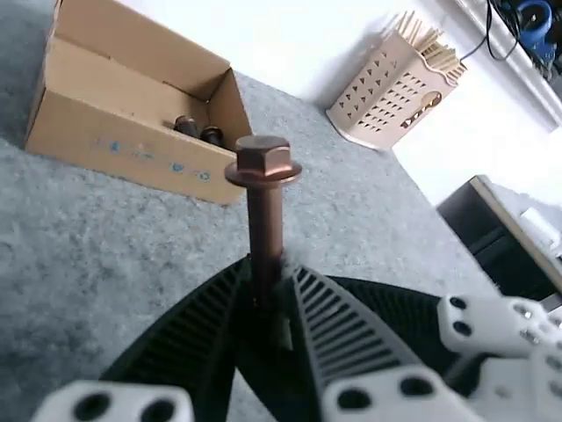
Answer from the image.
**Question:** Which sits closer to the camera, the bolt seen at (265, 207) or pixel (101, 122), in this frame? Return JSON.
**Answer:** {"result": "bolt seen at (265, 207)"}

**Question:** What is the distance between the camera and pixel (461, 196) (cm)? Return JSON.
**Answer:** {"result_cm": 125.5}

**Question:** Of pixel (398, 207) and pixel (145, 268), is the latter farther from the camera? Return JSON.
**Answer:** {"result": false}

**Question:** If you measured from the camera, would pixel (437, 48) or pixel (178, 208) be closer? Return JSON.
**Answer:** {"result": "pixel (178, 208)"}

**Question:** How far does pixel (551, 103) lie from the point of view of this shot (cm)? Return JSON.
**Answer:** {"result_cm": 98.0}

